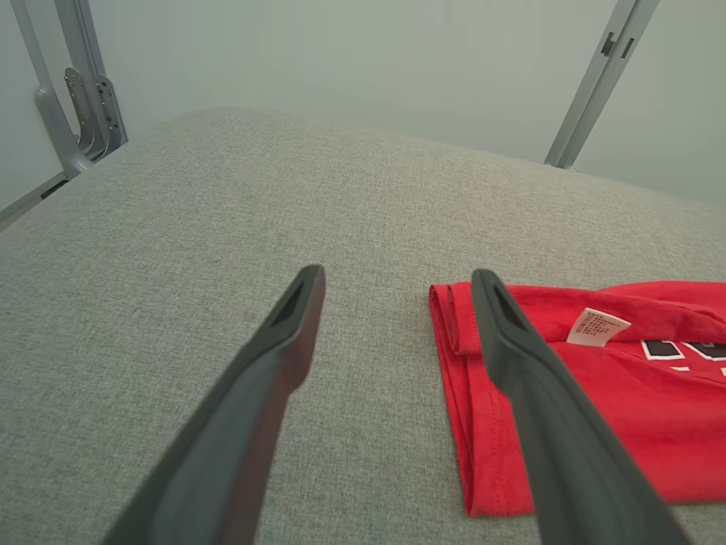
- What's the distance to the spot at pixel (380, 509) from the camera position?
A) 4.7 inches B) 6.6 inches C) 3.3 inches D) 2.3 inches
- B
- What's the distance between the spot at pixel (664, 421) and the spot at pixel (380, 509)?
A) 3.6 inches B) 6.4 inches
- B
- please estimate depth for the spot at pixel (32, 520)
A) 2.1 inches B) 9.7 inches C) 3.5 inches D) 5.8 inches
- D
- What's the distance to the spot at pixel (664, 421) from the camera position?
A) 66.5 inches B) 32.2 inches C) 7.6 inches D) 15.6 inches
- C
